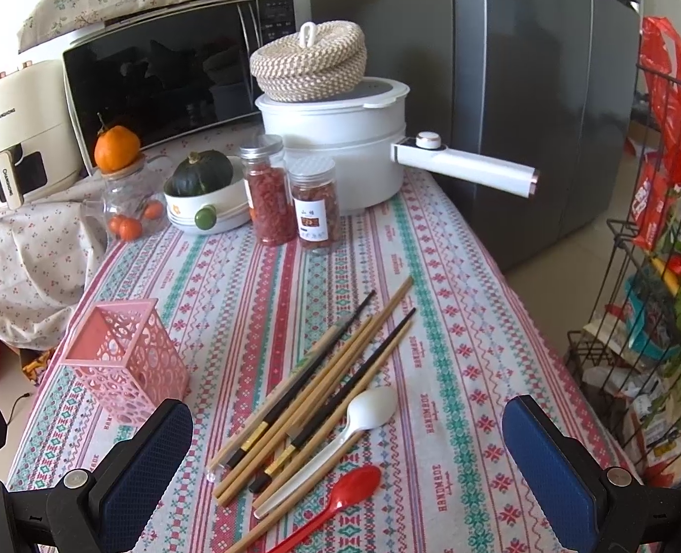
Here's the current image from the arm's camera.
what depth is the white pot at pixel (x=338, y=139) at
Give it in millimeters. -> Approx. 473 mm.
Need to know the nearer one: the spot at (x=505, y=465) or the squash at pixel (x=202, y=189). -> The spot at (x=505, y=465).
The white spoon at pixel (x=348, y=430) from the spot at (x=141, y=279), distance? Give it in millimeters. -> Approx. 378 mm.
Calculate the distance from the spot at (x=238, y=295) to the white pot at pixel (x=338, y=139). Give it in millimeters. -> Approx. 248 mm.
I need to know: is the white spoon at pixel (x=348, y=430) over 200 mm from the camera? True or false? -> True.
What's the camera depth reading for the red spoon at pixel (x=354, y=487)? Give it in millimeters. -> Approx. 235 mm.
I want to know how far the spot at (x=427, y=474) is from the camera. Give it in millimeters. -> Approx. 245 mm.
